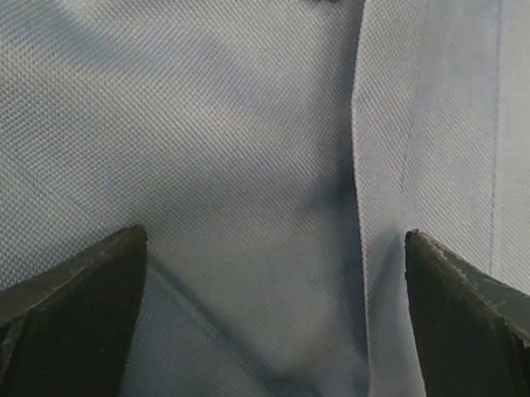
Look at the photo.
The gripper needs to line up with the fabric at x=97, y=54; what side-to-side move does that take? 4.4 cm to the left
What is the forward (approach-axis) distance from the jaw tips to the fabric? 2.9 cm
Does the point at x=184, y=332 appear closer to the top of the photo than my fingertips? no
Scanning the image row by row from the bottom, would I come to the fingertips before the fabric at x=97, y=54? yes
